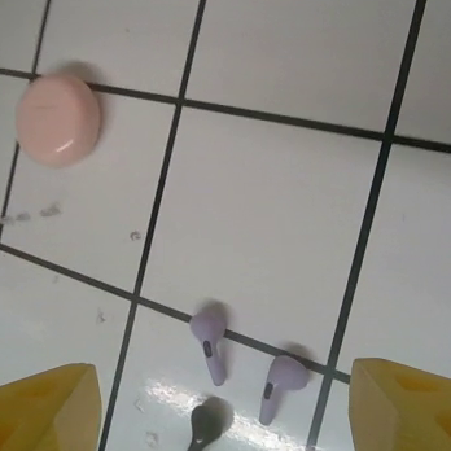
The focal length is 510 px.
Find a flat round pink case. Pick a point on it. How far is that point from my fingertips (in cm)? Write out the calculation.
Where the fingertips would meet: at (223, 387), depth ≈ 9.3 cm
Flat round pink case: at (60, 118), depth ≈ 26.0 cm
Ahead = object depth - fingertip depth = 26.0 - 9.3 = 16.7 cm
Right of the fingertips ≈ -7.9 cm
Down from the fingertips ≈ -7.5 cm
Distance = √(ahead² + right² + down²) = √(16.7² + (-7.9)² + (-7.5)²) = 19.9 cm
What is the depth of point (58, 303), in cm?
27.6
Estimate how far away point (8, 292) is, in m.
0.293
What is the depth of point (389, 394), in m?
0.074
